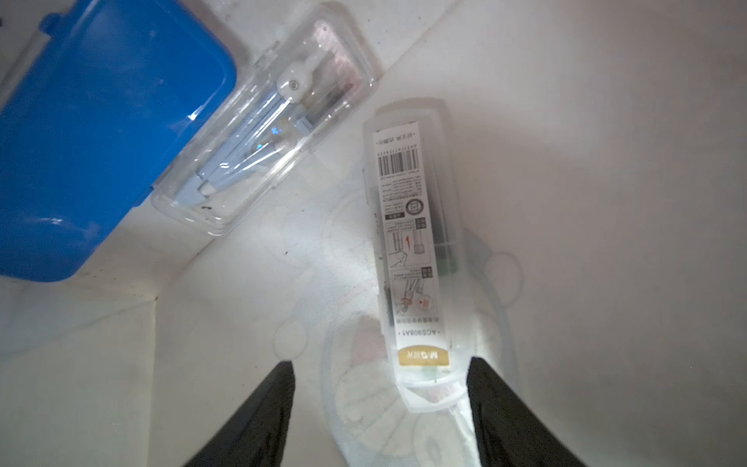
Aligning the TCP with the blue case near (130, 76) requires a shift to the left.
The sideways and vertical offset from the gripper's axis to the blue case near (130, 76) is 9.3 cm left and 9.2 cm up.
